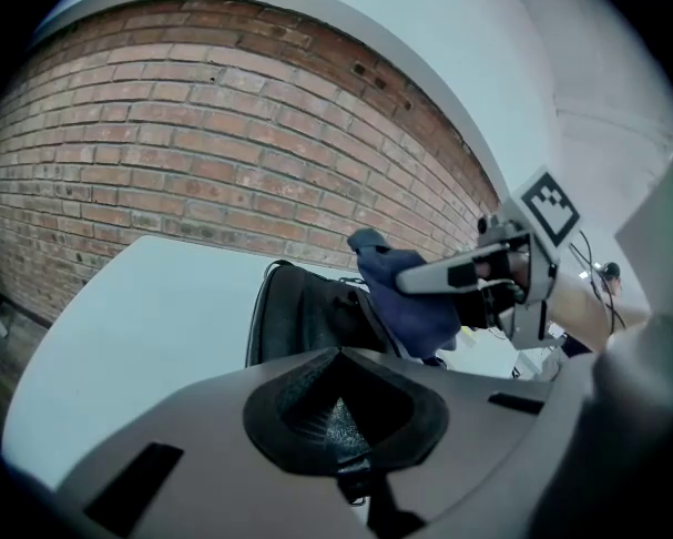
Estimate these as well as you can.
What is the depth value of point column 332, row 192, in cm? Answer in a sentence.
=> Measured from the camera, point column 332, row 192 is 47.7 cm away.
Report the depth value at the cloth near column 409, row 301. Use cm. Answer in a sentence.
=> The distance from the camera to the cloth near column 409, row 301 is 16.3 cm.
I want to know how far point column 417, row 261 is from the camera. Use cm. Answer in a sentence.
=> The estimated depth of point column 417, row 261 from the camera is 16.7 cm.
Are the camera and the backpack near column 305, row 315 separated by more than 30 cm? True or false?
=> false
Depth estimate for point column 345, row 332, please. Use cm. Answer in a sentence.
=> Point column 345, row 332 has a depth from the camera of 18.5 cm.
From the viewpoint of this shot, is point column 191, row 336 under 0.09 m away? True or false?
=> false
